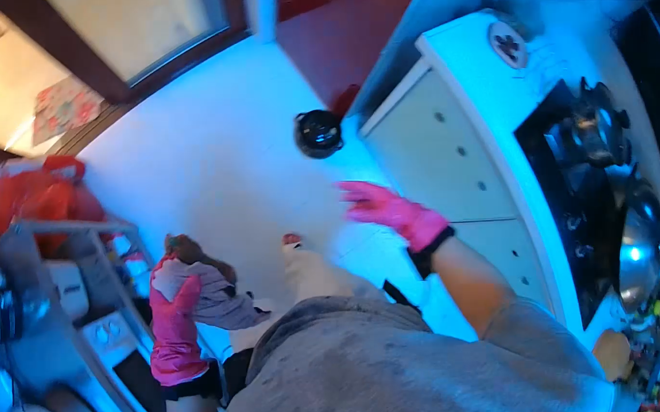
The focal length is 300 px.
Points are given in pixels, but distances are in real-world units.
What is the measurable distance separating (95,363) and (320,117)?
119.0 centimetres

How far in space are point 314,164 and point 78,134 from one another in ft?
4.099

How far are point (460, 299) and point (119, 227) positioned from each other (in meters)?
1.262

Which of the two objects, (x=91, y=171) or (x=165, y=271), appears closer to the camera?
(x=165, y=271)

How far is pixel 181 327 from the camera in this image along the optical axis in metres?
0.341

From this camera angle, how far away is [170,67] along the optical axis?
146.1 centimetres

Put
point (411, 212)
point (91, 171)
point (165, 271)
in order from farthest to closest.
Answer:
point (91, 171)
point (411, 212)
point (165, 271)

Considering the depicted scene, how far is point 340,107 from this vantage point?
1.200 meters

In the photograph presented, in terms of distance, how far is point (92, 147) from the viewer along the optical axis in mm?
1080

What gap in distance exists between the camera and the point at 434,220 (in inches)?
18.04

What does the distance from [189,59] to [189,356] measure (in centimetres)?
172.3

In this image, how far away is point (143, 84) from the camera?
1.474 metres

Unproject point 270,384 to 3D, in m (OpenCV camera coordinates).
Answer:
(-0.052, 0.170, 0.240)

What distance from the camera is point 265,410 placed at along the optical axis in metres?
0.214

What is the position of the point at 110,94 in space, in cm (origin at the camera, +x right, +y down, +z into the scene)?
(-136.1, -69.6, 138.5)

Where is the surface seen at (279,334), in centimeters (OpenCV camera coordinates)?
(-7.7, 20.8, 44.1)

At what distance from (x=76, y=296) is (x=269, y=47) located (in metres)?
1.314

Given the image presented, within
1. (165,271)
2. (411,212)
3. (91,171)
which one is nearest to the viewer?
(165,271)

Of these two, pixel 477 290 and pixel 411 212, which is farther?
pixel 411 212

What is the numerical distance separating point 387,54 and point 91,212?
1268 millimetres

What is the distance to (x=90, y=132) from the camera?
1.096m

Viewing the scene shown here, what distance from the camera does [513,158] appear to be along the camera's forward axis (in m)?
0.620

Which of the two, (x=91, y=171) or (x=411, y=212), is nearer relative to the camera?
(x=411, y=212)
